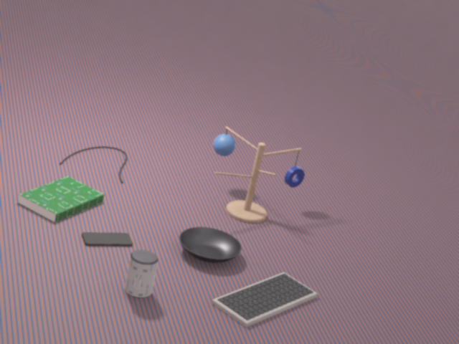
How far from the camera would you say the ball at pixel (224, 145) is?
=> 336 cm.
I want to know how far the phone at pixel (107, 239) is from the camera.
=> 300 cm.
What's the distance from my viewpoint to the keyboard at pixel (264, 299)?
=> 285 cm.
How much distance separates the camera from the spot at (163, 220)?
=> 319 cm.
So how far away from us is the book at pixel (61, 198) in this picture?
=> 312 cm.
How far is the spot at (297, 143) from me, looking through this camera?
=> 397 cm.
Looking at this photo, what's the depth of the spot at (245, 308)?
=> 279 cm.
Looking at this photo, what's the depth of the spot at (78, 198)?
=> 315 cm.
